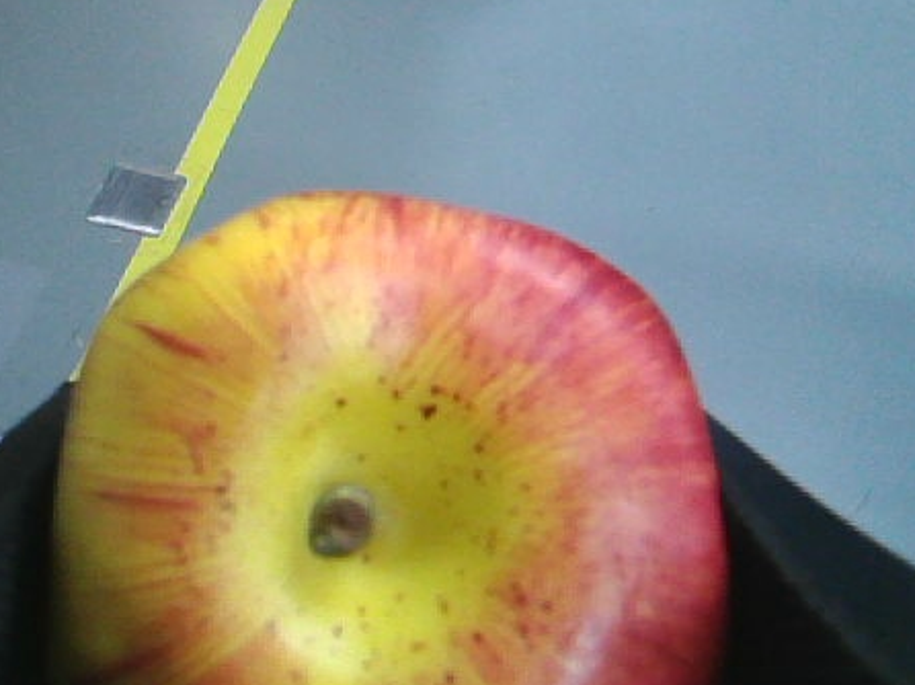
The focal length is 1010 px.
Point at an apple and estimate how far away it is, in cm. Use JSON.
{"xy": [388, 480], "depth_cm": 9.8}
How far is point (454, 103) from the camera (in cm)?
164.1
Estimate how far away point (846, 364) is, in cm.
133.7
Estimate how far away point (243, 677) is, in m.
0.09
